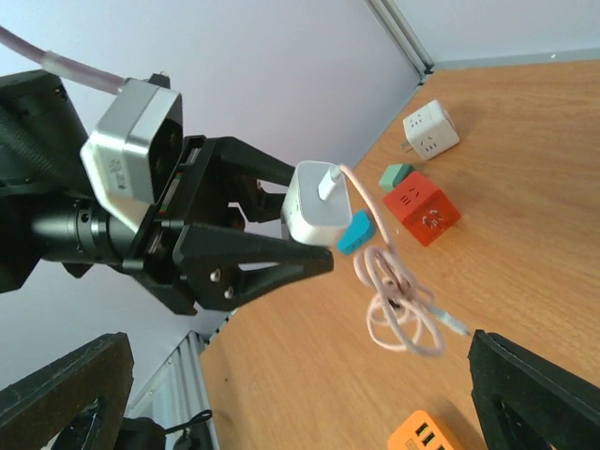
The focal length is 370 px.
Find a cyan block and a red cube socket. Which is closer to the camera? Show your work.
Cyan block: at (397, 172), depth ≈ 54.6 cm
Red cube socket: at (419, 205), depth ≈ 42.9 cm
Compare the depths: 42.9 < 54.6
Answer: red cube socket
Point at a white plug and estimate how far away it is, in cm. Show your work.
Position in the image: (429, 131)
Opposite edges: (417, 109), (442, 151)
Apparent span = √((442 − 417)² + (151 − 109)²) = 49 px
True span ≈ 7.2 cm
Depth = focal length × true span ÷ apparent span = 370 × 7.2 ÷ 49 = 54.4 cm
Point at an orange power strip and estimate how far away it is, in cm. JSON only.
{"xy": [422, 431], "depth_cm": 31.1}
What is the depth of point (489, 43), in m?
0.595
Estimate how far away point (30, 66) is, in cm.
51.2
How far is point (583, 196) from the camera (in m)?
0.361
